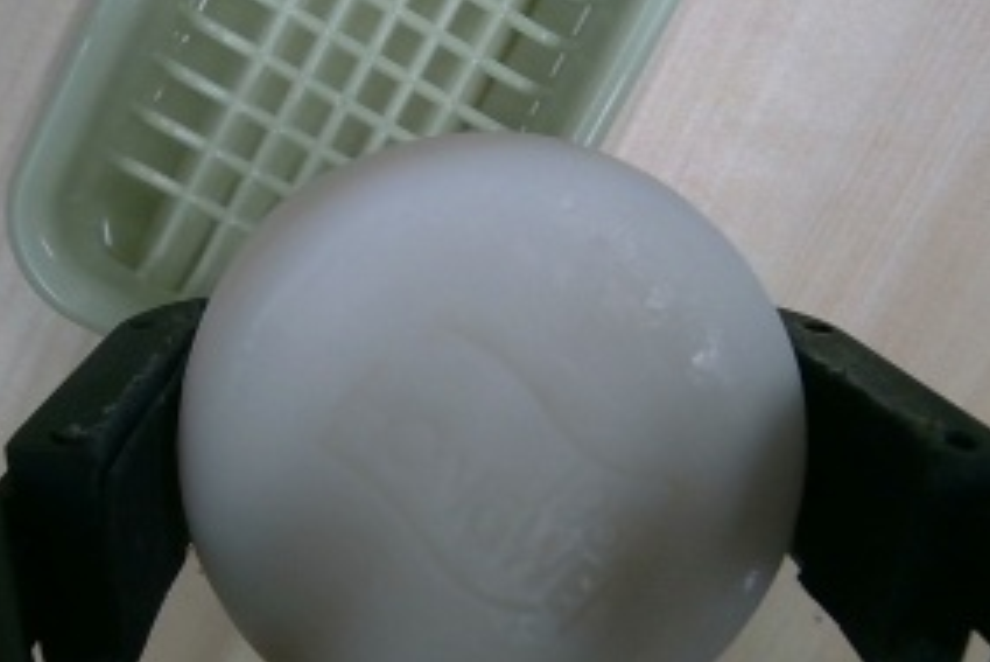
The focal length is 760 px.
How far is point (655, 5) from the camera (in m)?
0.127
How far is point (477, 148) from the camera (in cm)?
7.4
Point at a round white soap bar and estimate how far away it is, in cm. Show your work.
Pixel: (491, 411)
Opposite edges: (183, 429), (802, 429)
Size in pixels = 802 - 183 = 619 px
Real size ≈ 6.2 cm
Distance from the camera = focal length × real size / size in pixels = 760 × 6.2 / 619 = 7.6 cm
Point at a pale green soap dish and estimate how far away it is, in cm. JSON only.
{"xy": [327, 19], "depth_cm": 14.5}
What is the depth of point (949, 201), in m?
0.168
